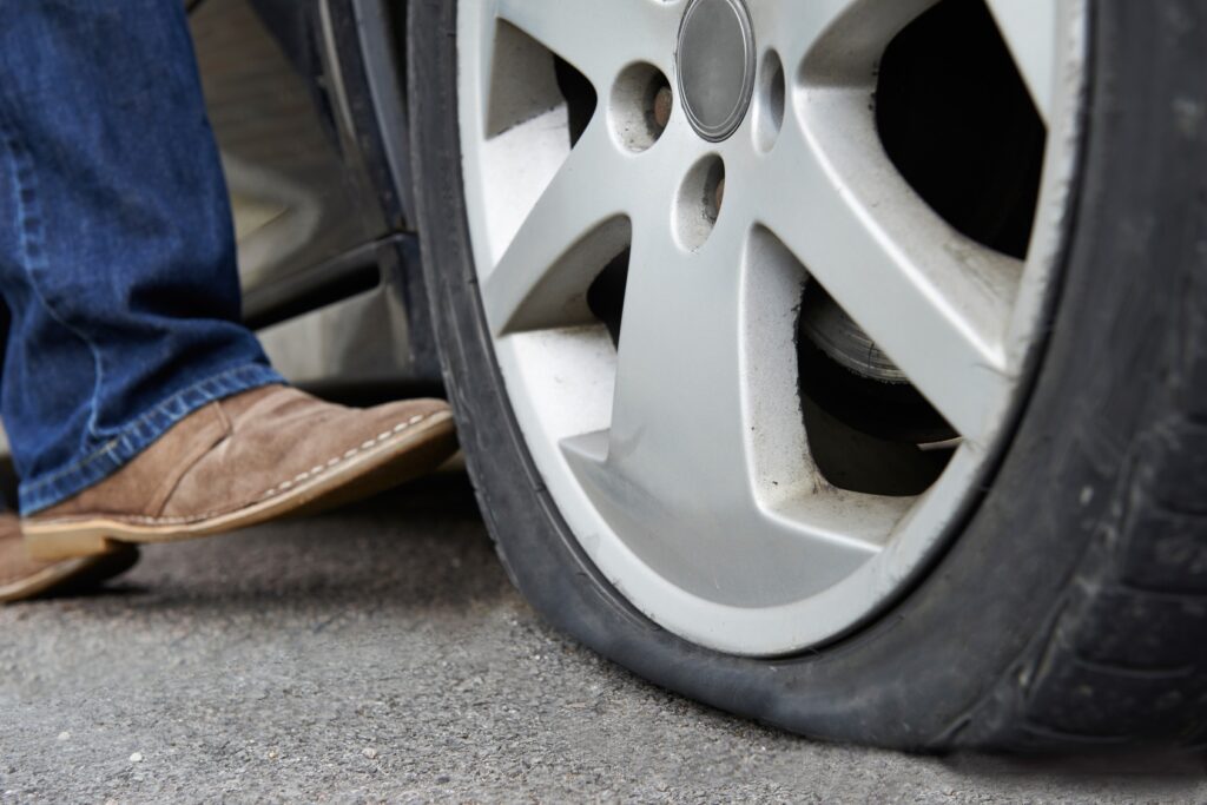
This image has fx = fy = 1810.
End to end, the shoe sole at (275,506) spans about 24.8 cm.
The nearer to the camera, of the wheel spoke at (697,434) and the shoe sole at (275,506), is the wheel spoke.
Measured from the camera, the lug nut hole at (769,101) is 81.3 cm away.
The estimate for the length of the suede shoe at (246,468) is 25.6 cm.
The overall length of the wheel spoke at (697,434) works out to 18.3 cm.
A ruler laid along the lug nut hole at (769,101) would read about 4.5 cm.
